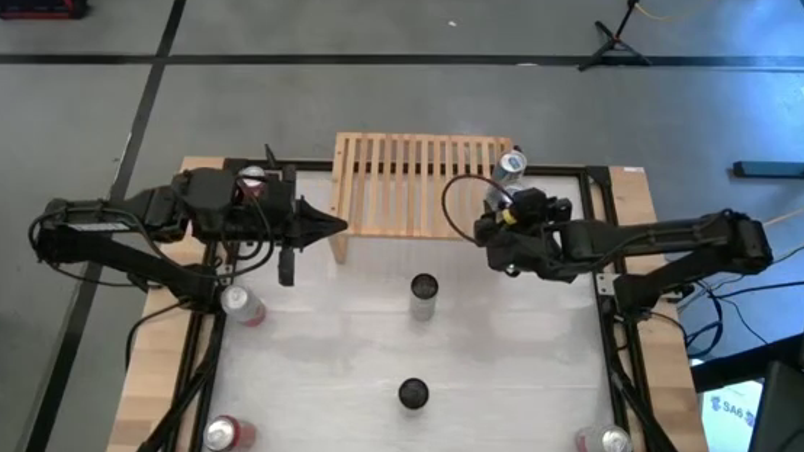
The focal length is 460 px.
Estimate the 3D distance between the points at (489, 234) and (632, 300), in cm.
32.2
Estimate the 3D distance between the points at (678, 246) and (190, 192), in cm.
66.4
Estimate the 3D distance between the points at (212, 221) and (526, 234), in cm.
48.6
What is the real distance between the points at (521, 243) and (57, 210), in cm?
67.9
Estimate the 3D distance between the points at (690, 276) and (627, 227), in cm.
19.9
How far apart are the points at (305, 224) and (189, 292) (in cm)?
38.2
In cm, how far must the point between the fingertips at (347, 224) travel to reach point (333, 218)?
2.4
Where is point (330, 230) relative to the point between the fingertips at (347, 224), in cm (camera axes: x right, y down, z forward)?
-2.4, 0.9, -1.3
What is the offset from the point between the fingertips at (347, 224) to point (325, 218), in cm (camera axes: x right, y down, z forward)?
-3.0, -0.8, -1.5
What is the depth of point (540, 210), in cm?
77.4
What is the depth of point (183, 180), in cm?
56.5
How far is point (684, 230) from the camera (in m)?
0.664
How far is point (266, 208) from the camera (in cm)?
59.7
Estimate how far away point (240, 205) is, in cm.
64.6
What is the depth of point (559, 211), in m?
0.819
